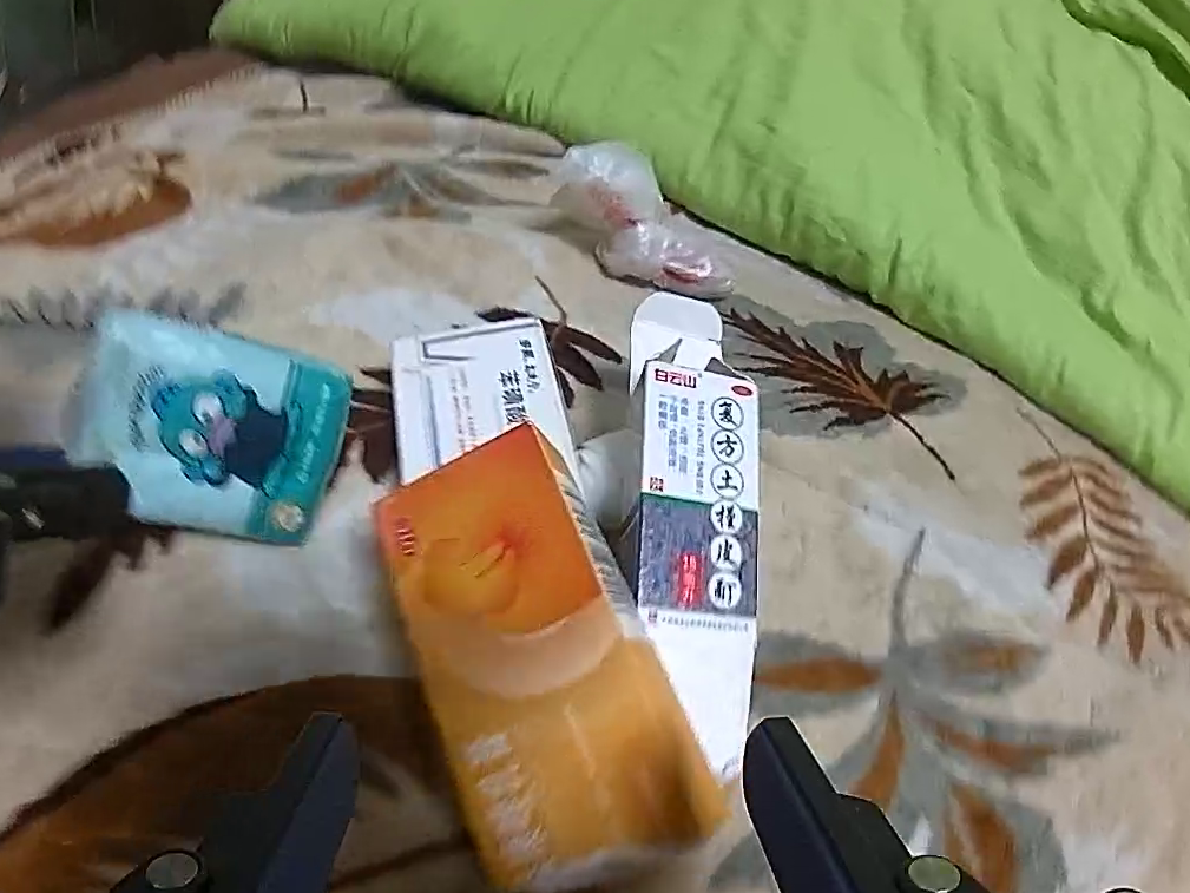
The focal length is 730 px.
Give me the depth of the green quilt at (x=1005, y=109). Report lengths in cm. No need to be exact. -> 35 cm
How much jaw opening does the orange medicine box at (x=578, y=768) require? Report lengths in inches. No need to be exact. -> 2 in
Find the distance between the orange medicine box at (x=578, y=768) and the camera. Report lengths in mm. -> 146 mm
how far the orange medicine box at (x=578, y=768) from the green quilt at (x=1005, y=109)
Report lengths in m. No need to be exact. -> 0.50 m
